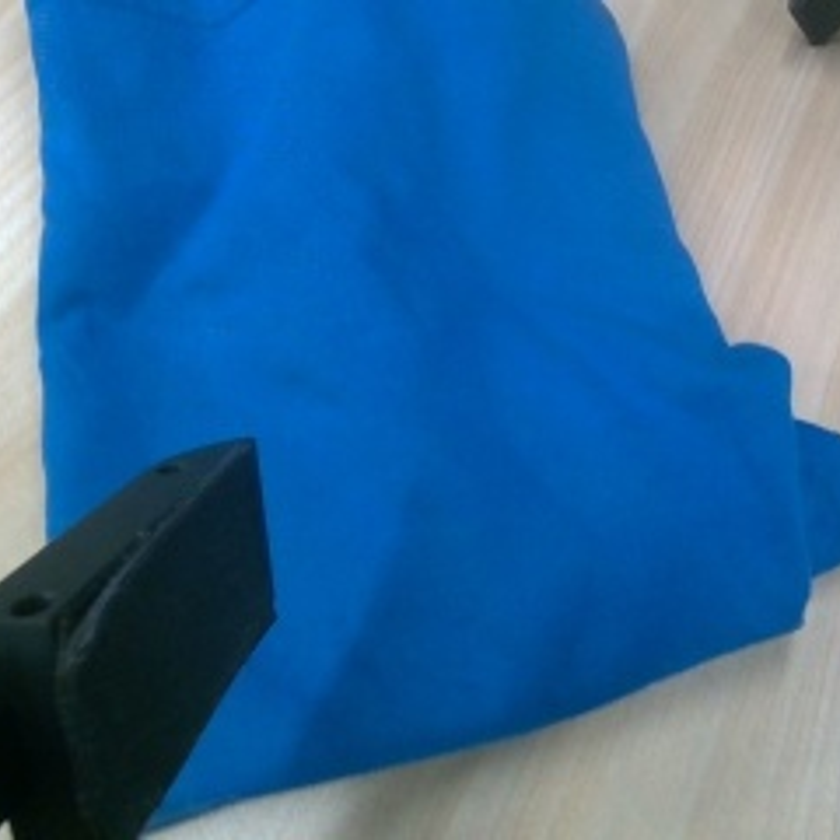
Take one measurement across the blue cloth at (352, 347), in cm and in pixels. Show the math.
True span ≈ 14.6 cm
Edge pixels: (46, 424), (691, 262)
Span in the image = √((691 − 46)² + (424 − 262)²) = 665 px
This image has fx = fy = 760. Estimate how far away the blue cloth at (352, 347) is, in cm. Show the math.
Distance = focal length × true span ÷ span in the image = 760 × 14.6 ÷ 665 = 16.7 cm
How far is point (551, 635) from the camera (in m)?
0.13
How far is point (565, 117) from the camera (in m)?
0.19
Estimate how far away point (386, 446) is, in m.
0.15
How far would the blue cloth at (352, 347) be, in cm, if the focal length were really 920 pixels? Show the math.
Distance = focal length × true span ÷ span in the image = 920 × 14.6 ÷ 665 = 20.2 cm
